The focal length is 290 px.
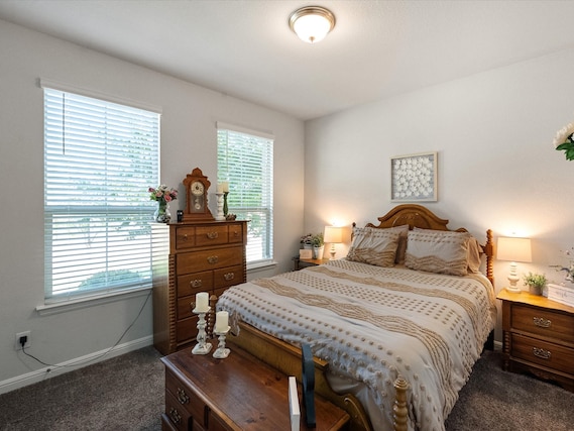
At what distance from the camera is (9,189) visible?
7.35 feet

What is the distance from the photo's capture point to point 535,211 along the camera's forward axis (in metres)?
2.51

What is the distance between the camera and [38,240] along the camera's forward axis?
2356mm

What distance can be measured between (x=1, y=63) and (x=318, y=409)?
3103 millimetres

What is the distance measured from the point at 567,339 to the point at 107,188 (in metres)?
3.89

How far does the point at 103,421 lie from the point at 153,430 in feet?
1.20

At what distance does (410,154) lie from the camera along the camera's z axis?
10.8ft

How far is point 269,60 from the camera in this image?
2.66 meters

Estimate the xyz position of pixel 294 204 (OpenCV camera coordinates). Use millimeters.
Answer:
(114, -166, 4347)

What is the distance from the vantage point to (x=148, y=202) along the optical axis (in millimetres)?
2918

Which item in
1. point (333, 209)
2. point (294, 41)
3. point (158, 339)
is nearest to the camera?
point (294, 41)

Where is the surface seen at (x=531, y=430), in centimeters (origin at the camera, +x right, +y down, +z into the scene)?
(147, 129, 168)

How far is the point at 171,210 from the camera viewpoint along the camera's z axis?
10.1 feet

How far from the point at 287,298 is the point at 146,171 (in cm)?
194

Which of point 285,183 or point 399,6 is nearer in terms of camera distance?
point 399,6

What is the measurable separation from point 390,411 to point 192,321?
207 cm

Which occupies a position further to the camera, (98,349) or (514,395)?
(98,349)

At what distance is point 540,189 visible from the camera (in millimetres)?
2479

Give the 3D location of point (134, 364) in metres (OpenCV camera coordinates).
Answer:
(-1.31, 1.29, 2.58)

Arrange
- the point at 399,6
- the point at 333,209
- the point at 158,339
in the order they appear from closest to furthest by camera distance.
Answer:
the point at 399,6 → the point at 158,339 → the point at 333,209

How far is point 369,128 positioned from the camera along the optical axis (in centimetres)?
369

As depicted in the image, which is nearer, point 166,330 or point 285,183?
point 166,330

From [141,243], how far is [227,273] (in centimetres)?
88
